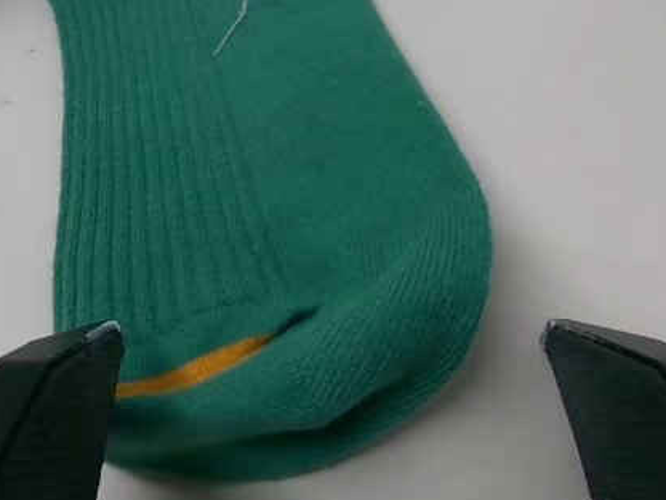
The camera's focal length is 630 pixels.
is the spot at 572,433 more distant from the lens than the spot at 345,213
no

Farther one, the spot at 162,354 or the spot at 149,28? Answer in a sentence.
The spot at 149,28 is more distant.

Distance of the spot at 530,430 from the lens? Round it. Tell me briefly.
Estimated at 10 centimeters.

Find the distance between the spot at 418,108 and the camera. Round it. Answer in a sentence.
It's roughly 13 centimeters from the lens.

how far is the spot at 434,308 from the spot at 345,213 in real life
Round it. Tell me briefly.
Just about 3 centimeters.

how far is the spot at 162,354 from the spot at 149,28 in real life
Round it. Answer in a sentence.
I get 9 centimeters.

